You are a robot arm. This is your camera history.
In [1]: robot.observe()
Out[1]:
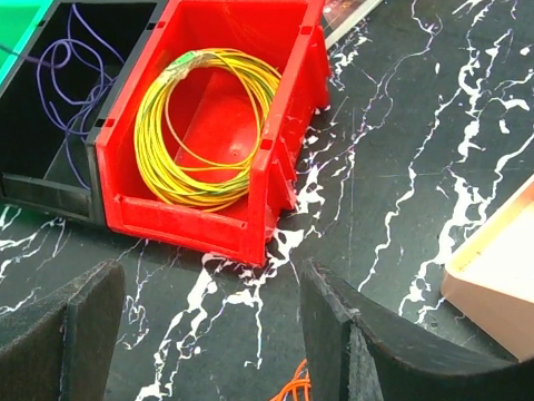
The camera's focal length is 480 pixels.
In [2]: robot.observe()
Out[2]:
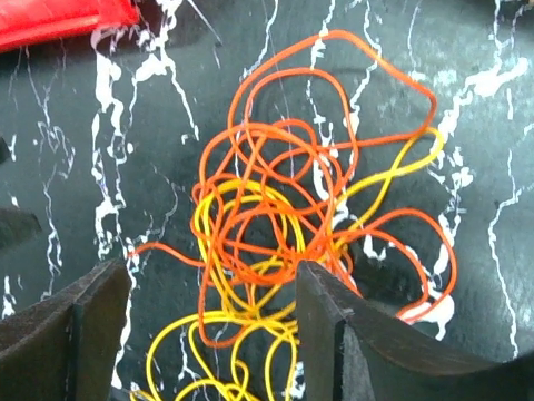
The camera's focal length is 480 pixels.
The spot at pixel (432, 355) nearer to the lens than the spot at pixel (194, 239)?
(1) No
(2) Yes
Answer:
2
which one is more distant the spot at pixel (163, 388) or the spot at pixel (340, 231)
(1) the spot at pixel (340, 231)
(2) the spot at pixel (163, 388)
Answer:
2
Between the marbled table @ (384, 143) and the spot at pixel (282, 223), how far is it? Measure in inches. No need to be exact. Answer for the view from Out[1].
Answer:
4 in
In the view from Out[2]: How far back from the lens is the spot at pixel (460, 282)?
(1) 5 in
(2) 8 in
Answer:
2
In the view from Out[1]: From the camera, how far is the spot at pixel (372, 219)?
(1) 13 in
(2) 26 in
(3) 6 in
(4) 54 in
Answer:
1
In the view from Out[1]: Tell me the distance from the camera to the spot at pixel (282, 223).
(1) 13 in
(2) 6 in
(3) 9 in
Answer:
1
